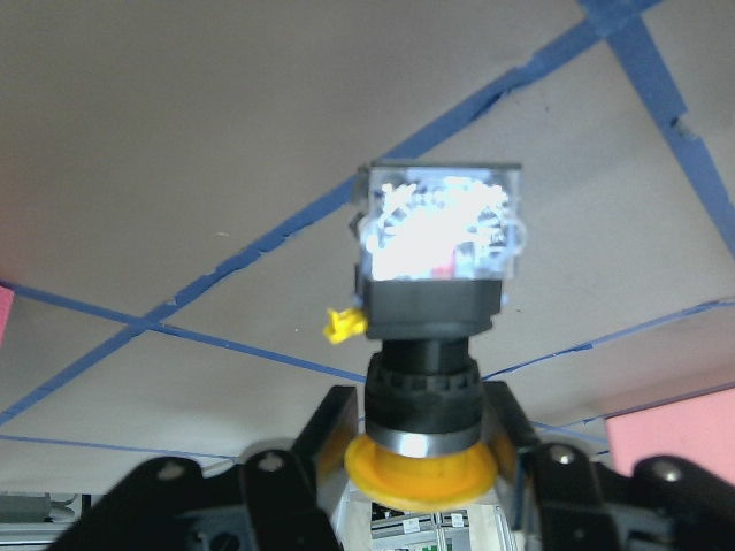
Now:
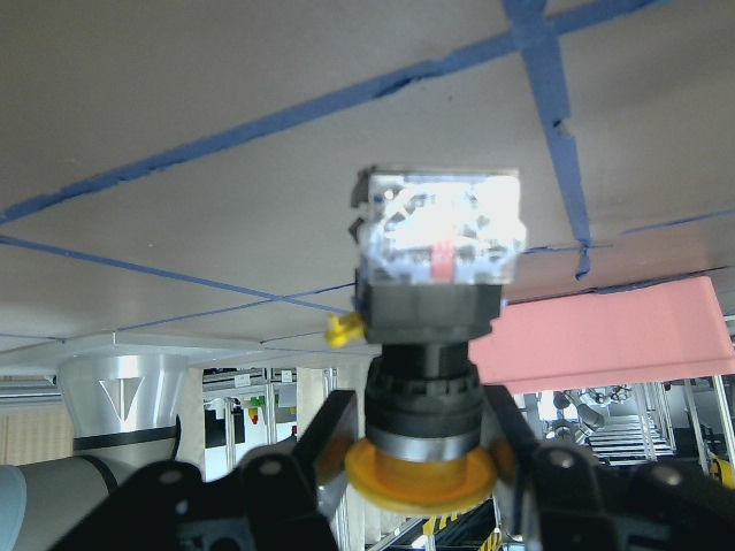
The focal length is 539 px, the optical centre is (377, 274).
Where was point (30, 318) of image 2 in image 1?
[205, 430]
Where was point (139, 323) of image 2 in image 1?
hidden
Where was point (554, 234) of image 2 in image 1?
[723, 280]
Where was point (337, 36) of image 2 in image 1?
[422, 58]
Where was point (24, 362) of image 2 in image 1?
hidden
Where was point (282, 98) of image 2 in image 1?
[386, 137]
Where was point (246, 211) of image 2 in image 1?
hidden
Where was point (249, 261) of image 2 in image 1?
hidden
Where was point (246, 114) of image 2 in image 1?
[358, 161]
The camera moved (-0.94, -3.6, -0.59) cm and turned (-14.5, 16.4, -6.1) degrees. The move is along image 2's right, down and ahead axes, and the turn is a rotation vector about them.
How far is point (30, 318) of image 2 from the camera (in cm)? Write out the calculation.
Match in image 1: (205, 430)
Lens distortion: small
Corrected for the turn = (205, 430) rotated by (14.5, -16.4, 6.1) degrees = (12, 271)
Shift in y = 271 - 318 = -47 px
Pixels from centre = 271 - 274 = -3 px
Depth = (focal length * move down - pixels from centre * move ahead) / shift = (539 * (-3.6) - (-3) * (-0.59)) / (-47) = (-1940.4 - 1.77) / (-47) = -1942.17 / (-47) = 41.3 cm
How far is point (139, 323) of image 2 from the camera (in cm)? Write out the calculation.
Match in image 1: hidden, so can't triangulate
Estimated depth ~ 49.2 cm
